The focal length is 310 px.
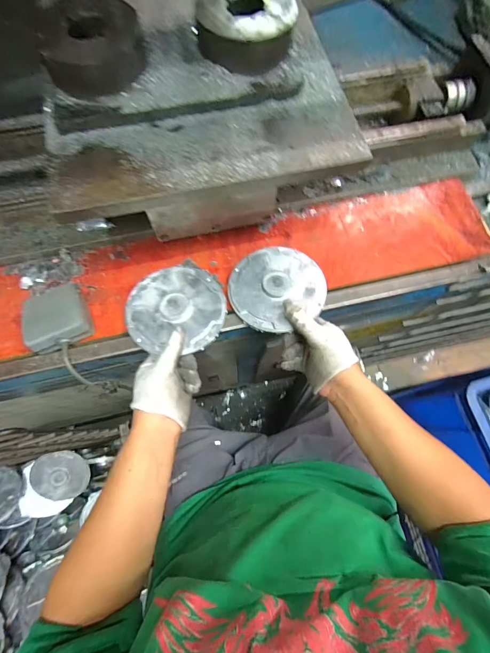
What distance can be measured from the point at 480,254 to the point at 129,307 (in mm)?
540

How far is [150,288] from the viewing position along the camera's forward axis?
453mm

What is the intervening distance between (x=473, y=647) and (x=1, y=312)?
604 millimetres

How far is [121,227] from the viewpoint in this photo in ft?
1.592

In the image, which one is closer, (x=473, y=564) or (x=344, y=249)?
(x=473, y=564)

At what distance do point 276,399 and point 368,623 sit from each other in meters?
1.011

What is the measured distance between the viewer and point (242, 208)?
0.447 m

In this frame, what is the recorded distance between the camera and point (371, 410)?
0.372 meters

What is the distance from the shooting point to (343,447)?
0.523 meters

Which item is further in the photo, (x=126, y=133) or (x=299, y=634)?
(x=126, y=133)

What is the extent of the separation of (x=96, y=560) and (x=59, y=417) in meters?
0.466

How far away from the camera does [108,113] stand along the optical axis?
34.6cm

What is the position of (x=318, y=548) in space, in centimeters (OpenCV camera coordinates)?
(7.3, 22.1, 30.8)

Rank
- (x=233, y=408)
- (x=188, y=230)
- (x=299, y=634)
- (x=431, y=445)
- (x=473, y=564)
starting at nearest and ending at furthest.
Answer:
(x=299, y=634)
(x=473, y=564)
(x=431, y=445)
(x=188, y=230)
(x=233, y=408)

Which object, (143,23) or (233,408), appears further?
(233,408)

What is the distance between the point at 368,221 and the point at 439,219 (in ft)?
0.389

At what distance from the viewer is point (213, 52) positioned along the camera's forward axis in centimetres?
35.0

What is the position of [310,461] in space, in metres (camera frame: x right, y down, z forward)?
(0.110, 0.228, 0.522)

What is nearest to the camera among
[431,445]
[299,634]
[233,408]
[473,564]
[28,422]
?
[299,634]

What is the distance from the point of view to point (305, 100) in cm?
37.3

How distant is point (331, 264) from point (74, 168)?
0.359 meters

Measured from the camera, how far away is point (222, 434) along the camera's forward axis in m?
0.598

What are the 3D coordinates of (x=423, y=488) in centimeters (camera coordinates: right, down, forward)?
(20.1, 18.2, 34.8)
